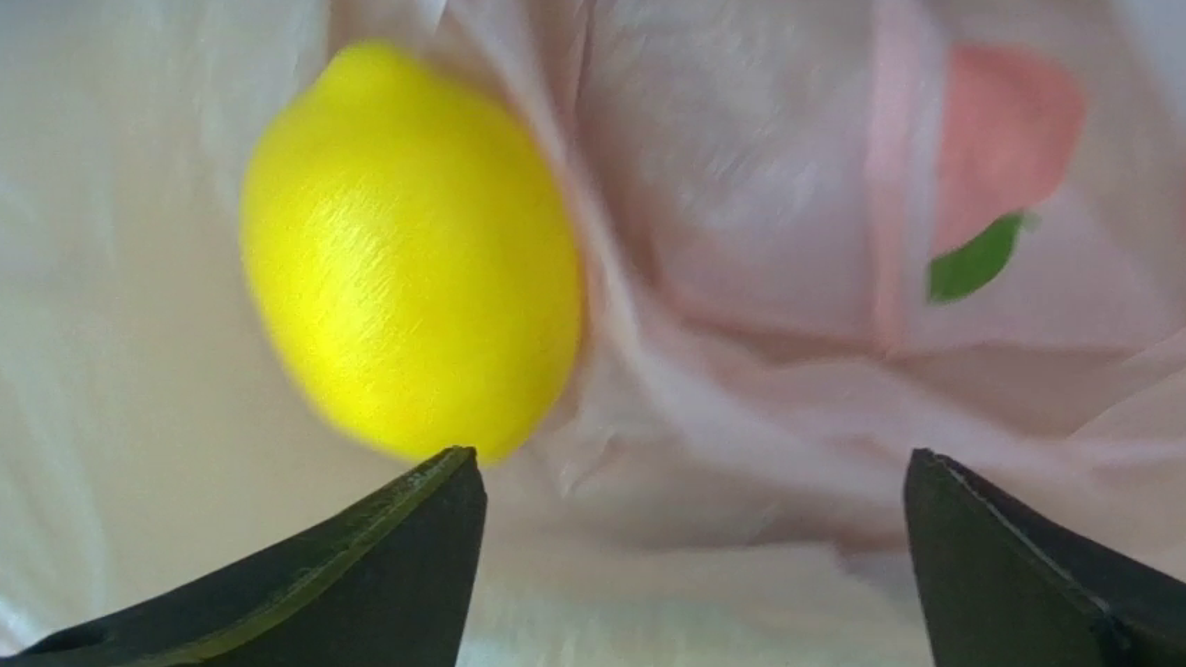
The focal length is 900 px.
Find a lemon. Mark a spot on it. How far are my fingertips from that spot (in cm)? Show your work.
Where the fingertips would meet: pixel (692, 472), depth ≈ 14.9 cm
Lemon: pixel (413, 278), depth ≈ 16.1 cm
Forward = object depth - fingertip depth = 16.1 - 14.9 = 1.2 cm
Right of the fingertips ≈ -5.0 cm
Down from the fingertips ≈ -3.3 cm
Straight-line distance = √(forward² + right² + down²) = √(1.2² + (-5.0)² + (-3.3)²) = 6.1 cm
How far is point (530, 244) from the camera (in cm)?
17.0
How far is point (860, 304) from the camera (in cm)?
22.6
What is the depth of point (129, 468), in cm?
23.4
